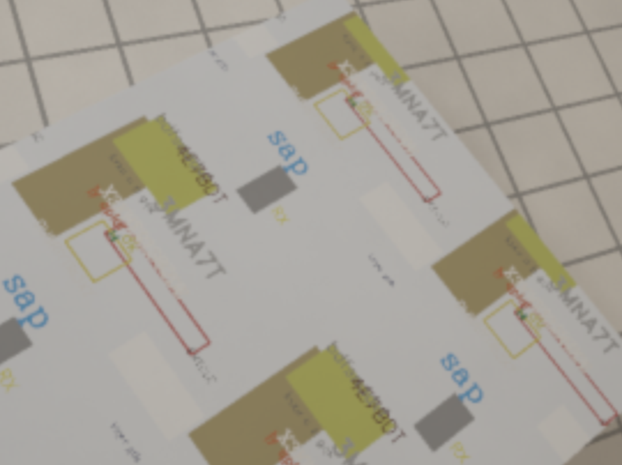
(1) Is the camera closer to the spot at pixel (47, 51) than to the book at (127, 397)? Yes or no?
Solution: no
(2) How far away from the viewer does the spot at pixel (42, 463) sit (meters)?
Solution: 0.206
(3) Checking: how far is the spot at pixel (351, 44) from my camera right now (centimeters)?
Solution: 26.1
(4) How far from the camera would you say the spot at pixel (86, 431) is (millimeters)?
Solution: 210
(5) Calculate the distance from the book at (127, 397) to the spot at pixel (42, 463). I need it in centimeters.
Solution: 2.2
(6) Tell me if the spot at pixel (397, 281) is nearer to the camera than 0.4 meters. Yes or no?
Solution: yes
